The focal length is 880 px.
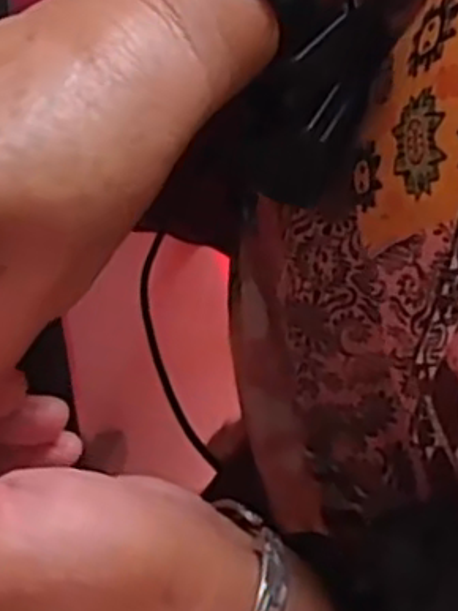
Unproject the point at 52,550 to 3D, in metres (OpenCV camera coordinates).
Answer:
(-0.038, 0.051, 0.202)

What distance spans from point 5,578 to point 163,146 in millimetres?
105

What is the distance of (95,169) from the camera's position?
0.684ft

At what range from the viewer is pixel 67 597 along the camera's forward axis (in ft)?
0.67

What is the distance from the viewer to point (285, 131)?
0.27 metres

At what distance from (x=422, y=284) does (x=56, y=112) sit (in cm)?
11.0

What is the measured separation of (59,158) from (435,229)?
0.10 m

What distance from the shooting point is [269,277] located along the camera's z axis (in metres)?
0.38

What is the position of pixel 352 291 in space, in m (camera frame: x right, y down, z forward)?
(0.040, -0.006, 0.292)

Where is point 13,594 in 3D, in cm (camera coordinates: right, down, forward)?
(-4.6, 5.9, 19.8)

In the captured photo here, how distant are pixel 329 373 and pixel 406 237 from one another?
0.07 meters

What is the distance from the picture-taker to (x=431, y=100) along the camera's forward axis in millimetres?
226

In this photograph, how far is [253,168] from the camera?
10.83 inches

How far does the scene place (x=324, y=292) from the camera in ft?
0.97

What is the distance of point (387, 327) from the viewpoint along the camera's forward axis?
0.889 ft

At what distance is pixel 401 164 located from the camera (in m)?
0.24

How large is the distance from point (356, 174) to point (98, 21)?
9.9 cm

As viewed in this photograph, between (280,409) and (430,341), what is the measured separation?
160 mm
